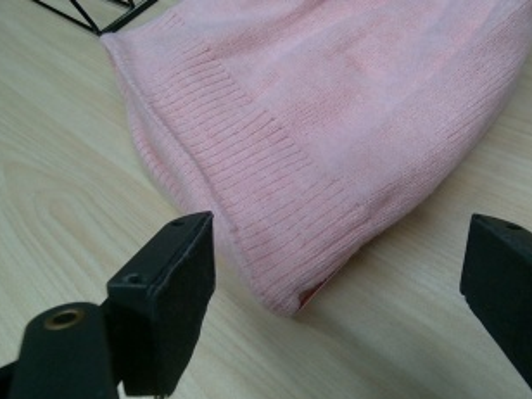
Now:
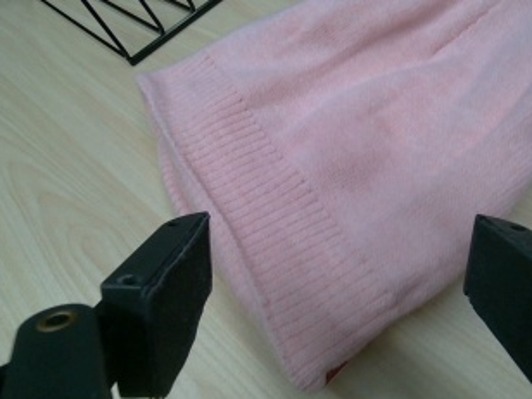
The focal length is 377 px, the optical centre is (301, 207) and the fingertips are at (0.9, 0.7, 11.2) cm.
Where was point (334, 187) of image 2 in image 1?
[304, 123]
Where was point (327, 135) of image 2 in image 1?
[296, 75]
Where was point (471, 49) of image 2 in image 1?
out of view
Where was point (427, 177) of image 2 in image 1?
[397, 100]
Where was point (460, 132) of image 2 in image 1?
[429, 57]
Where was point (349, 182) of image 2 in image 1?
[320, 117]
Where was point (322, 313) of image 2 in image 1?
[293, 234]
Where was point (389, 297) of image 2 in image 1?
[361, 211]
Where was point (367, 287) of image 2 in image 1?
[338, 204]
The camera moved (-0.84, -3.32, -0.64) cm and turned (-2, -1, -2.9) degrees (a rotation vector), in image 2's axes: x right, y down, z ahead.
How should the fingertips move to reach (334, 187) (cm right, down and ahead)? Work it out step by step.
Same point in image 1: (304, 123)
Lens distortion: small
With the camera's turn undone = (304, 123) rotated by (2, 1, 2.9) degrees = (315, 109)
Disparity in y = 109 − 187 = -78 px
Pixels from centre = 109 − 207 = -98 px
Depth = (focal length × move down − pixels from centre × move ahead) ÷ disparity = (377 × (-3.32) − (-98) × (-0.64)) ÷ (-78) = (-1251.64 − 62.72) ÷ (-78) = -1314.36 ÷ (-78) = 16.9 cm
Right of the camera = (x − centre x) × depth ÷ focal length = (334 − 301) × 16.9 ÷ 377 = 1.5 cm
Down from the camera = (y − centre y) × depth ÷ focal length = (187 − 207) × 16.9 ÷ 377 = -0.9 cm
Offset = (right, down, depth) − fingertips = (1.5, -0.9, 16.9) − (0.9, 0.7, 11.2) = (0.6, -1.6, 5.7) cm
If I closed now, would that point be between the fingertips? no
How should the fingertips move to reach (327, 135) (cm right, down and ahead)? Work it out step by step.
Same point in image 1: (296, 75)
Lens distortion: small
With the camera's turn undone = (296, 75) rotated by (2, 1, 2.9) degrees = (310, 60)
Disparity in y = 60 − 135 = -75 px
Pixels from centre = 60 − 207 = -147 px
Depth = (focal length × move down − pixels from centre × move ahead) ÷ disparity = (377 × (-3.32) − (-147) × (-0.64)) ÷ (-75) = (-1251.64 − 94.08) ÷ (-75) = -1345.72 ÷ (-75) = 17.9 cm
Right of the camera = (x − centre x) × depth ÷ focal length = (327 − 301) × 17.9 ÷ 377 = 1.2 cm
Down from the camera = (y − centre y) × depth ÷ focal length = (135 − 207) × 17.9 ÷ 377 = -3.4 cm
Offset = (right, down, depth) − fingertips = (1.2, -3.4, 17.9) − (0.9, 0.7, 11.2) = (0.3, -4.1, 6.7) cm
If I closed now, would that point be between the fingertips? no
